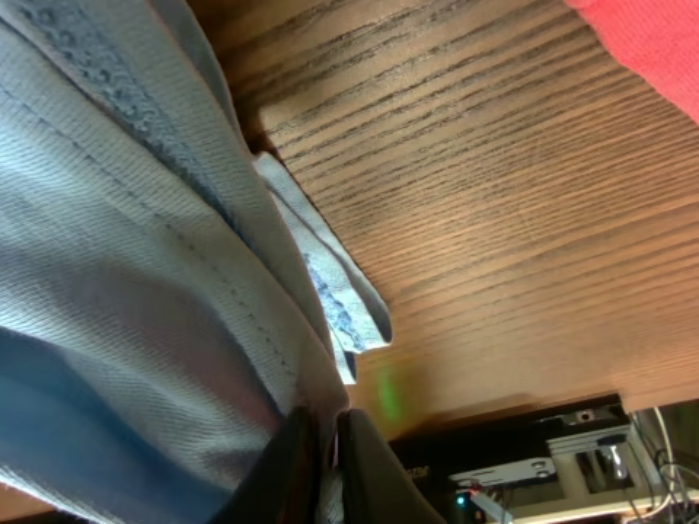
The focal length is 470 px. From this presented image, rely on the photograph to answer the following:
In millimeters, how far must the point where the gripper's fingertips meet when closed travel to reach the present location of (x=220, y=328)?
37

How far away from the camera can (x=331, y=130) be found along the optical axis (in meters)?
0.107

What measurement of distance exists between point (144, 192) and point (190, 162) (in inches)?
0.47

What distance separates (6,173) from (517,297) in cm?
16.6

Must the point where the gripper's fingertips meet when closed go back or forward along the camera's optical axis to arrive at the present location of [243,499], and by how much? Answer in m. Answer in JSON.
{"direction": "back", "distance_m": 0.037}

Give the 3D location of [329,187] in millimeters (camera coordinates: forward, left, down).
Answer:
(122, 5, -19)

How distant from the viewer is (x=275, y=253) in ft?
0.362

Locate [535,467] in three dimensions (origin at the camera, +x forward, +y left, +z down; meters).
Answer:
(0.314, -0.121, 0.135)

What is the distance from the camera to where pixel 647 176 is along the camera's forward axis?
13.4cm

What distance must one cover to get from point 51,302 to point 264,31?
75mm

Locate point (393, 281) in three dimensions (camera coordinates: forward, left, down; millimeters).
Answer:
(164, -15, 7)

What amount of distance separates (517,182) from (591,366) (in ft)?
0.563

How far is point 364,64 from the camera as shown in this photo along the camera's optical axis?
0.311 ft

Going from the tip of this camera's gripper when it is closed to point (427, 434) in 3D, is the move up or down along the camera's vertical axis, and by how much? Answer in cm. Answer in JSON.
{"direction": "down", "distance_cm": 8.6}

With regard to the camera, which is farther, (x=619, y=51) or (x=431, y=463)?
(x=431, y=463)

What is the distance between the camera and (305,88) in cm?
9.7

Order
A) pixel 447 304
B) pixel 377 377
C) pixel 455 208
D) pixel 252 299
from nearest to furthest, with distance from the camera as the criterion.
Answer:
pixel 252 299 → pixel 455 208 → pixel 447 304 → pixel 377 377

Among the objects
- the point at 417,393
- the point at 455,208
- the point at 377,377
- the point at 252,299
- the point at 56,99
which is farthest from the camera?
the point at 417,393

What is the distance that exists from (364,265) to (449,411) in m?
0.178

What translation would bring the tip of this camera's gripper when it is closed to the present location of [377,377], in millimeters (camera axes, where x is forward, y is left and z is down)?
(142, -19, 23)

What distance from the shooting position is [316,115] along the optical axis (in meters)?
0.103

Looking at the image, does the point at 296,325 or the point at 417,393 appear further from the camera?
the point at 417,393

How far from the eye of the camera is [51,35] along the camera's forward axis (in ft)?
0.259

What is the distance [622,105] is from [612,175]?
25 millimetres

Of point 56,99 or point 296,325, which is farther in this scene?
point 296,325

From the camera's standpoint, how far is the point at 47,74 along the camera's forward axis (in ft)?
0.269

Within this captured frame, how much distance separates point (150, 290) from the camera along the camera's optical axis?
107 mm
